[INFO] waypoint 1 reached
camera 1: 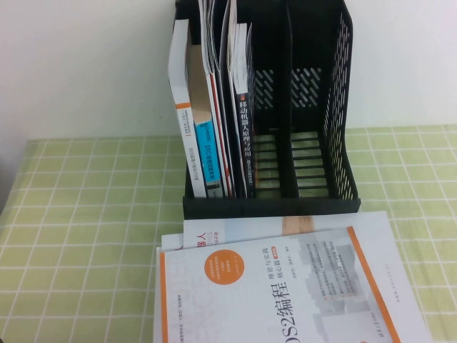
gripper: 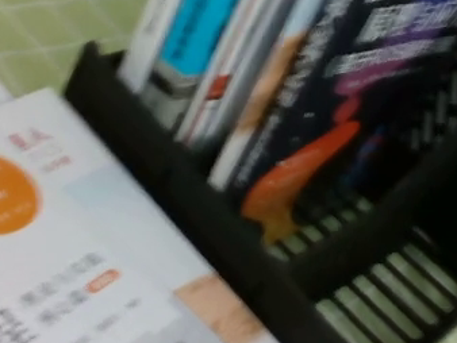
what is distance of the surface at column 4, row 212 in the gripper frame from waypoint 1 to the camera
37.5cm.
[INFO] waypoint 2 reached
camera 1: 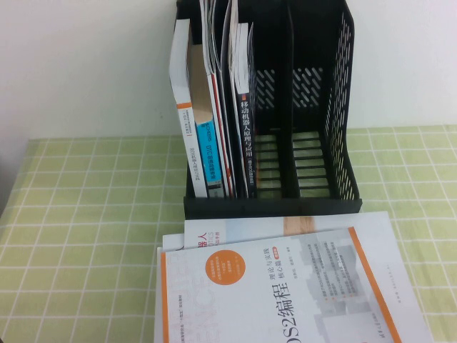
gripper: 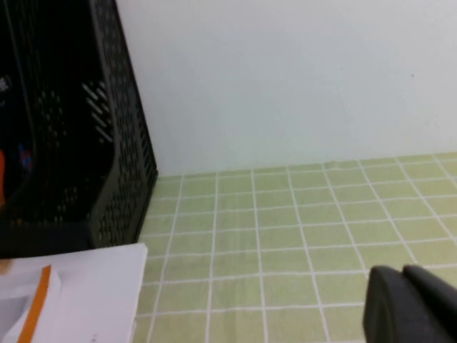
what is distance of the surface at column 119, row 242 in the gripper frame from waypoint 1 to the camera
Close to 39.2cm.
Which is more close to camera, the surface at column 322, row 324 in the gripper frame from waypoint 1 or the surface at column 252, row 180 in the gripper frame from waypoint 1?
That would be the surface at column 322, row 324 in the gripper frame from waypoint 1.
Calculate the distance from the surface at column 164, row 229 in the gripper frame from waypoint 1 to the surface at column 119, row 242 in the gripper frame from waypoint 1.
~2.8cm
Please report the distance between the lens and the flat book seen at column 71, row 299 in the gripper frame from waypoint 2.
29.0cm, roughly.
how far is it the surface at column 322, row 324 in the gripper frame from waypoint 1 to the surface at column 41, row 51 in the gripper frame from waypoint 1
About 31.7cm apart.
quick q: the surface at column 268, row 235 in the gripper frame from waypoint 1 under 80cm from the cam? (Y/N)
Y
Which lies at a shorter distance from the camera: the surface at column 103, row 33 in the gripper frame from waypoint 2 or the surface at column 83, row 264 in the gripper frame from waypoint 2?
Going with the surface at column 83, row 264 in the gripper frame from waypoint 2.
